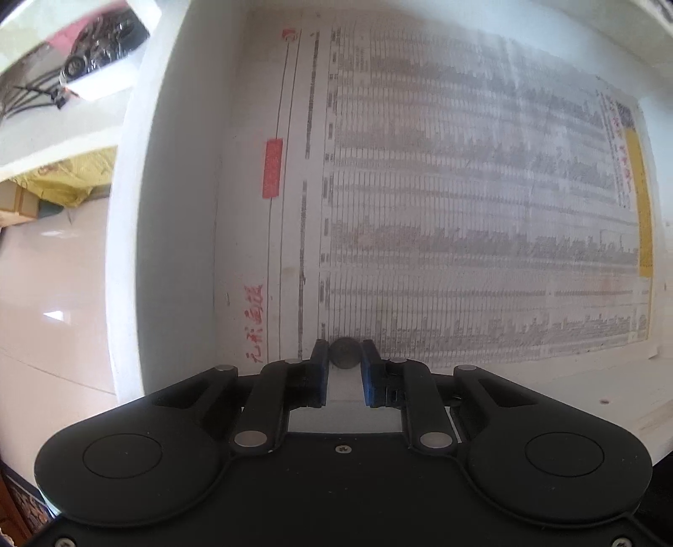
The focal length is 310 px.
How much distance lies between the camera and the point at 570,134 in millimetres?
166

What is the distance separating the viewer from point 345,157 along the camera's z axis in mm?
153

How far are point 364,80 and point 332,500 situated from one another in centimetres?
18.4

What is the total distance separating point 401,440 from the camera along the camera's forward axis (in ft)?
0.203

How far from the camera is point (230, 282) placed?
15.2cm

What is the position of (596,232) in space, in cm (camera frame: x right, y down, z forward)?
(17.0, -2.6, 16.2)

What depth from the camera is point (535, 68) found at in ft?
0.543

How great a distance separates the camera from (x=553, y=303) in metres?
0.160

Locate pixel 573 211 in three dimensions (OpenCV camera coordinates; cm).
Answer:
(14.8, -3.9, 16.3)

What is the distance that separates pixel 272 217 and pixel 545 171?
16.9 cm

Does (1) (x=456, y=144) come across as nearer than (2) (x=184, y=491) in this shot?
No

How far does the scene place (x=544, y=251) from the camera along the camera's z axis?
0.160m

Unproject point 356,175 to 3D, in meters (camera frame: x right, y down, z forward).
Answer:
(0.005, -0.048, 0.154)

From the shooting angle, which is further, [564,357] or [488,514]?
[564,357]

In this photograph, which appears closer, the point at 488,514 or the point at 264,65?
the point at 488,514

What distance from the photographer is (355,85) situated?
0.504 ft

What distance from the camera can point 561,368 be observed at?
160 mm

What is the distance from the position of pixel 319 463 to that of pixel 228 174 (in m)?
0.143

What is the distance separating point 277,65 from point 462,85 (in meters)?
0.112

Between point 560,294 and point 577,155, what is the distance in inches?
4.01

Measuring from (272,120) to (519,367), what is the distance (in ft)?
0.648
